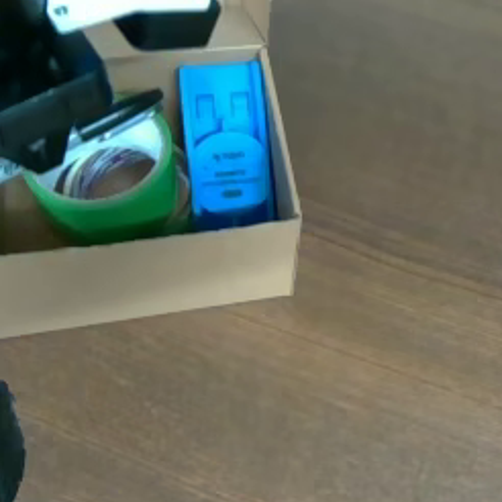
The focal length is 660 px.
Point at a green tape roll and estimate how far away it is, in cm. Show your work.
Pixel: (123, 217)
Endpoints: (53, 221), (174, 166)
Size in pixels = sqrt((174 - 53)**2 + (221 - 166)**2) = 133 px
Actual size ~ 7.8 cm
Distance from the camera = focal length * actual size / size in pixels = 660 * 7.8 / 133 = 38.7 cm
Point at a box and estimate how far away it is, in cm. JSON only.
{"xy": [27, 284], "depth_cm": 35.8}
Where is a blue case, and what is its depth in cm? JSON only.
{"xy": [221, 86], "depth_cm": 43.5}
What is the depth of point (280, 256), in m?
0.392
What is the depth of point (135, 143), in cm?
46.1
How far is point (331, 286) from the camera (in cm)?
45.3
